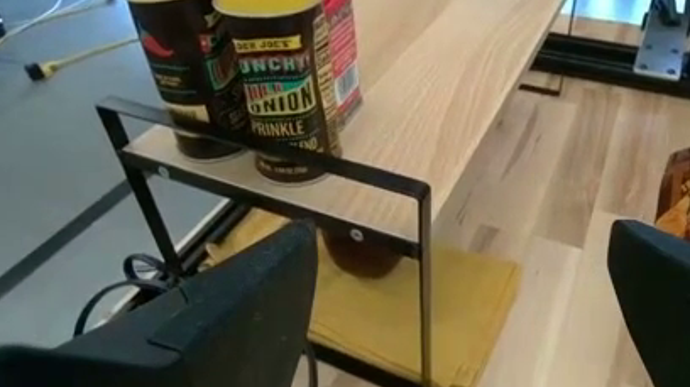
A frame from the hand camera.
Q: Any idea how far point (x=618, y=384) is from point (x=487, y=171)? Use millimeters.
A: 232 millimeters
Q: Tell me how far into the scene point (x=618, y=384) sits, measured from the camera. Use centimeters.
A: 35.0 centimeters
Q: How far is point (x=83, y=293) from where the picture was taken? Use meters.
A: 1.490 meters
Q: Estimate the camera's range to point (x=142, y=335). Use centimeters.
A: 6.6 centimeters
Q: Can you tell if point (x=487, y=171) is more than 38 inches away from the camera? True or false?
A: false
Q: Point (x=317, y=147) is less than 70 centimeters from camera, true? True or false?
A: true
